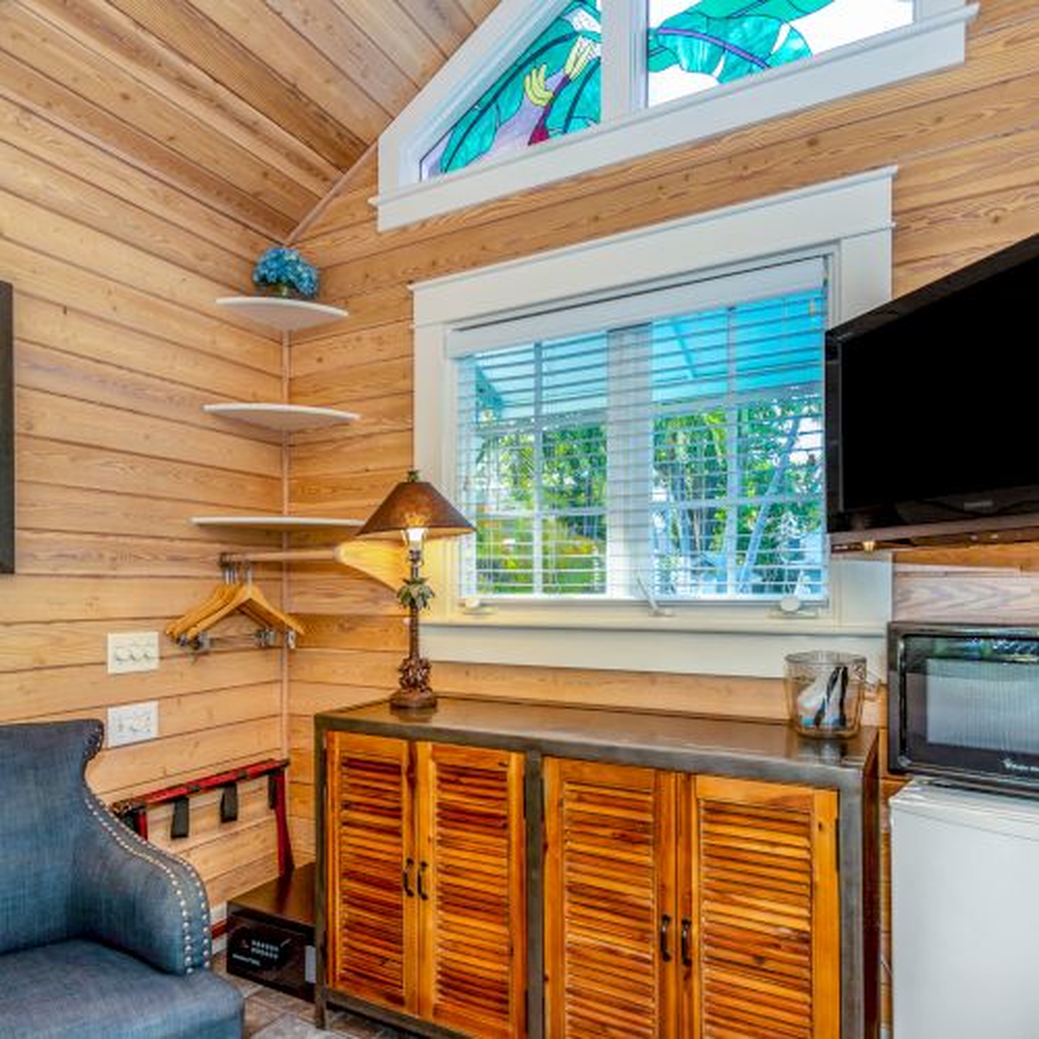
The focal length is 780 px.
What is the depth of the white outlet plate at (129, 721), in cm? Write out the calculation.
Endpoints: (106, 724), (159, 724)
Physical span ≈ 16.8 cm
Span in the image = 159 − 106 = 53 px
Depth = focal length × physical span ÷ span in the image = 780 × 16.8 ÷ 53 = 247.2 cm
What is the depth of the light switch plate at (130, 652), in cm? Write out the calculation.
Endpoints: (106, 652), (160, 652)
Physical span ≈ 17.0 cm
Span in the image = 160 − 106 = 54 px
Depth = focal length × physical span ÷ span in the image = 780 × 17.0 ÷ 54 = 245.6 cm
